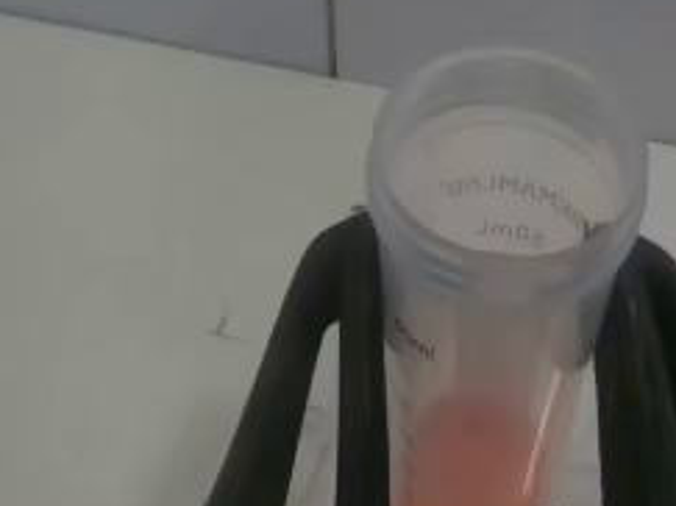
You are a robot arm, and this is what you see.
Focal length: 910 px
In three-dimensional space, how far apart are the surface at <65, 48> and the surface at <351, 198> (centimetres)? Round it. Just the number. 18
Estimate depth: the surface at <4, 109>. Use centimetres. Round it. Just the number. 43
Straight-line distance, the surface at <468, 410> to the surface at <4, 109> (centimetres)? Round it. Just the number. 36
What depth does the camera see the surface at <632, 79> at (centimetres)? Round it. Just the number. 38
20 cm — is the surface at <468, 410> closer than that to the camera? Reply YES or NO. YES
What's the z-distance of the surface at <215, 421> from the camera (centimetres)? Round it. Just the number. 31
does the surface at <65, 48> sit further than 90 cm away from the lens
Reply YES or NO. NO
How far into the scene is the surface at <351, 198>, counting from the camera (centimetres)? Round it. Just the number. 38
